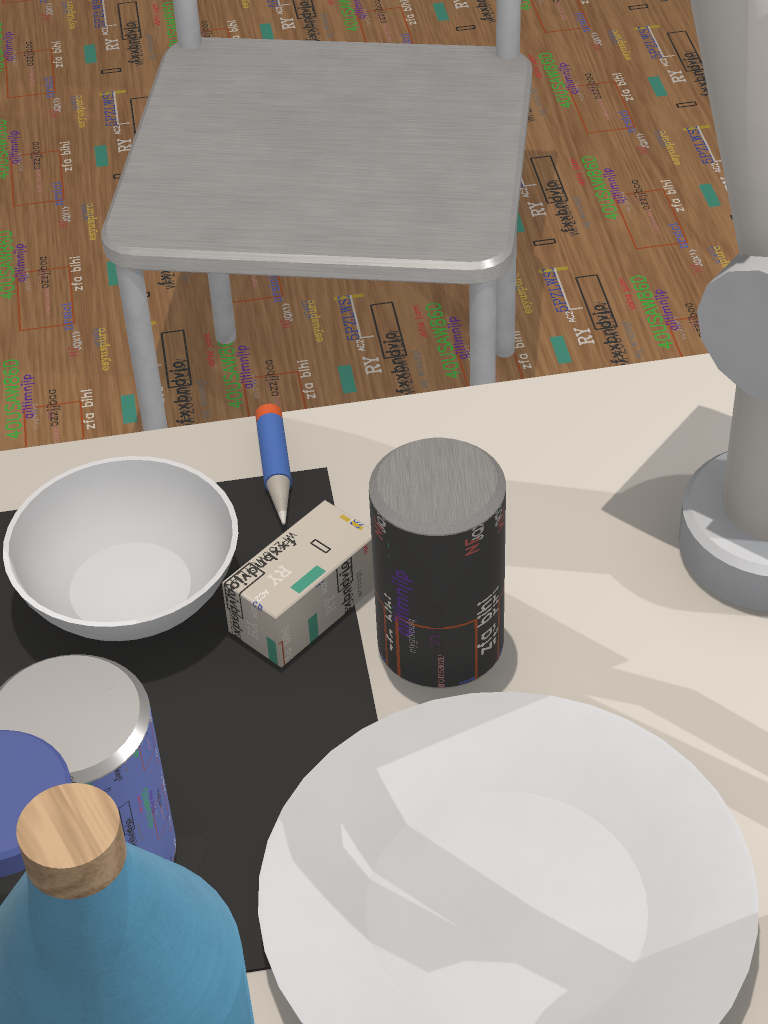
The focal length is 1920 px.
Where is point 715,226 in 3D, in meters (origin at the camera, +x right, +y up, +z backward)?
(0.476, 0.410, -2.761)

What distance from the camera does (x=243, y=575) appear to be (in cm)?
99.2

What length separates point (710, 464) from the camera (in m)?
1.047

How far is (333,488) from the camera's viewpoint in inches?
43.06

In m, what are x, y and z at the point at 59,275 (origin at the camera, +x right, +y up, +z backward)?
(-0.461, 0.336, -2.735)

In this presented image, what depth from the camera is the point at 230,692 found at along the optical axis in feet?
3.246

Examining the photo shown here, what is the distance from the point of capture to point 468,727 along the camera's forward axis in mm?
948

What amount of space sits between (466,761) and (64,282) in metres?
1.902

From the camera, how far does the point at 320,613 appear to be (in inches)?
39.51

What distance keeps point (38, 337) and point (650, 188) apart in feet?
3.010

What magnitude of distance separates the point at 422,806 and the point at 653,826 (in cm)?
11.1

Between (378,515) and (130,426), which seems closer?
(378,515)

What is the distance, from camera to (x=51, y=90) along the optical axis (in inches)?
120.74

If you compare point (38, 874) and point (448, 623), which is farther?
point (448, 623)

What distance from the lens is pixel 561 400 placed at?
1.139 m

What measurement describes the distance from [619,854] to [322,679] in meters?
0.183

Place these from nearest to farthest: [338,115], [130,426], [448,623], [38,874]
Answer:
[38,874], [448,623], [338,115], [130,426]
